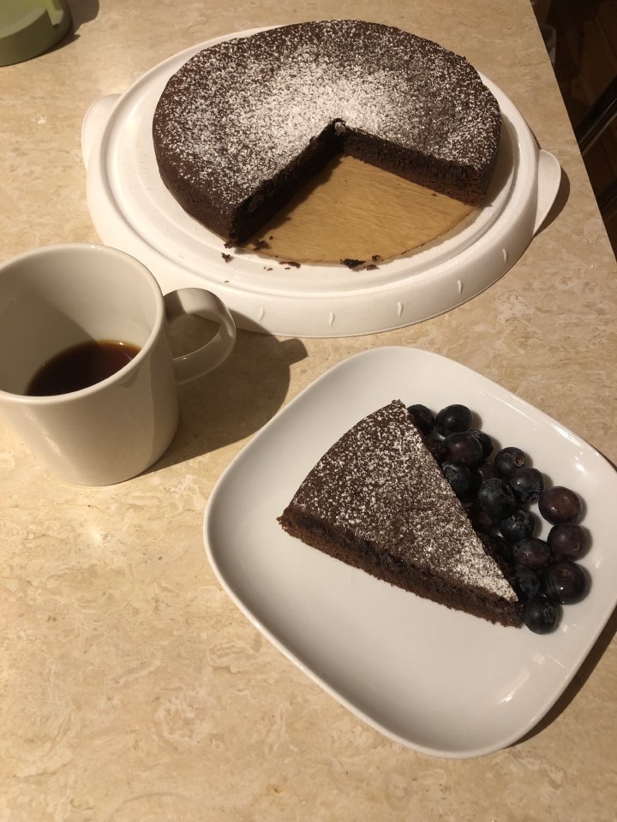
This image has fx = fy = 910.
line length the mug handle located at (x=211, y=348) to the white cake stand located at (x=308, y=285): 3.4 inches
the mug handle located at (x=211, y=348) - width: 1.4 inches
